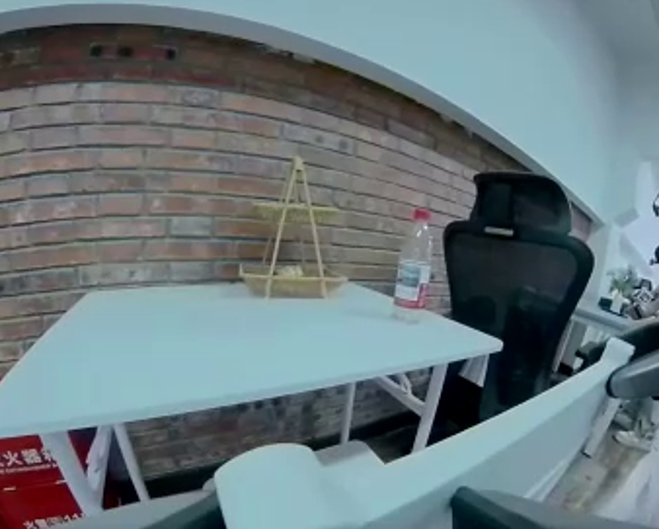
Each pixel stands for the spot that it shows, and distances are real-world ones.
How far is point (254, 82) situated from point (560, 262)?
0.955m

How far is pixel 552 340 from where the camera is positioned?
72.5cm

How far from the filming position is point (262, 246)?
2.868 ft

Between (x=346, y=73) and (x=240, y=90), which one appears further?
(x=346, y=73)

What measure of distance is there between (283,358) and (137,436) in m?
0.763

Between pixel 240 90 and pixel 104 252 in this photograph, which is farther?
pixel 240 90

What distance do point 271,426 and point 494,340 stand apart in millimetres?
821

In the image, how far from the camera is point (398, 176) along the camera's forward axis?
3.535 feet

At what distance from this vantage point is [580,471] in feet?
3.065

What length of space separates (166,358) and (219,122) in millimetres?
674

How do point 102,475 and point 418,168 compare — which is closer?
point 102,475

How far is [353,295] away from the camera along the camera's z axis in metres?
0.787

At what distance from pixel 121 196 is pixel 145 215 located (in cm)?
7.7

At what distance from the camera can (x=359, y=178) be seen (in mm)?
1003

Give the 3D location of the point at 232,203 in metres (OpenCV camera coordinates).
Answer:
(-0.264, -0.173, 0.822)

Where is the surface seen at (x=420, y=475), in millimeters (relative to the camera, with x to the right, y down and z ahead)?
(29, 66, 75)

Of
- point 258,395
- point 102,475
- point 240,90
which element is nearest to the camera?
point 258,395

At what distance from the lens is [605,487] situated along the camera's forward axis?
2.649ft

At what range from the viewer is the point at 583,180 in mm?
1646

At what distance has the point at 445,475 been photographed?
76mm

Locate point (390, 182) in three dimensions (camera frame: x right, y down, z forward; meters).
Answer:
(0.214, -0.297, 1.065)

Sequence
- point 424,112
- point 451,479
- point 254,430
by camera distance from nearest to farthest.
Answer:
point 451,479 < point 254,430 < point 424,112

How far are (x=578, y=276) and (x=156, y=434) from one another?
131.7 centimetres
